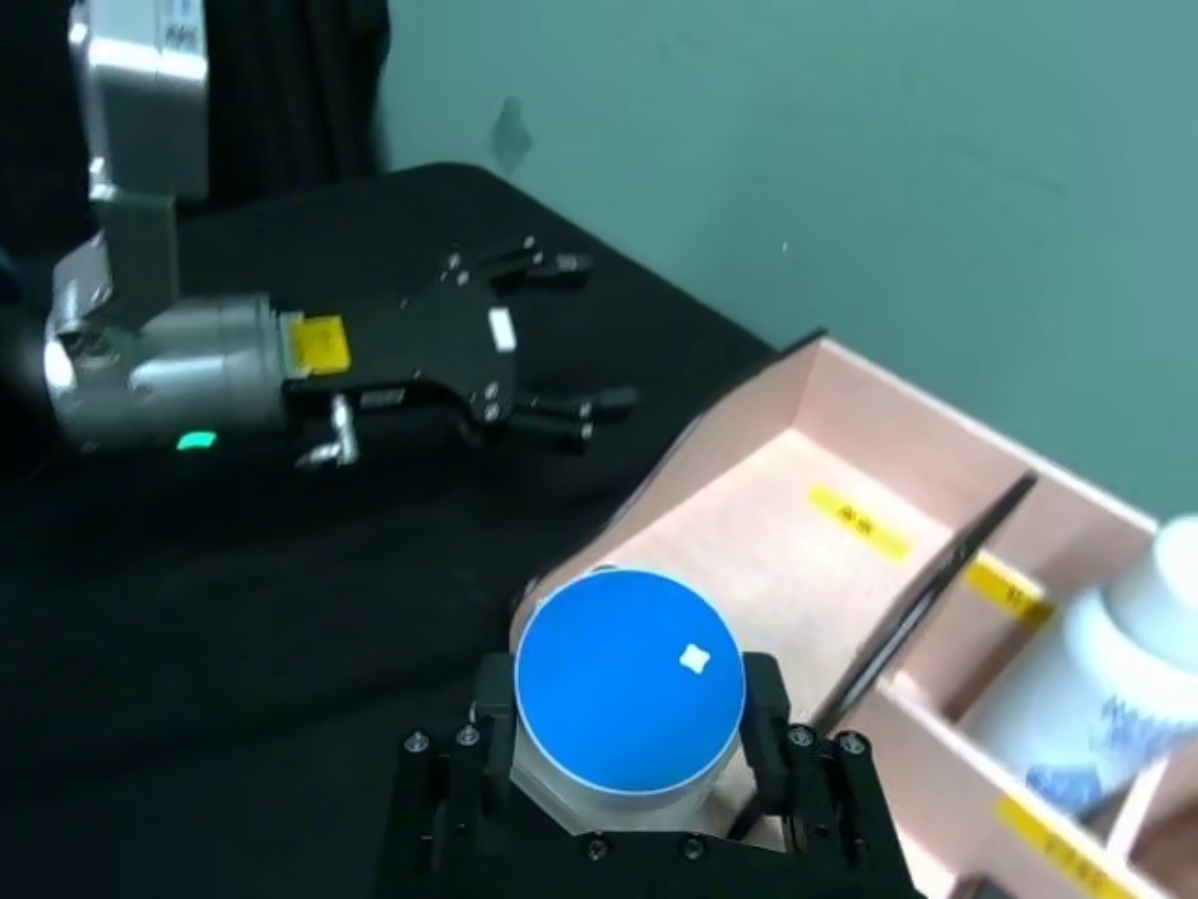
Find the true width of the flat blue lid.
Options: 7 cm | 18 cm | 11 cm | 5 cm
5 cm
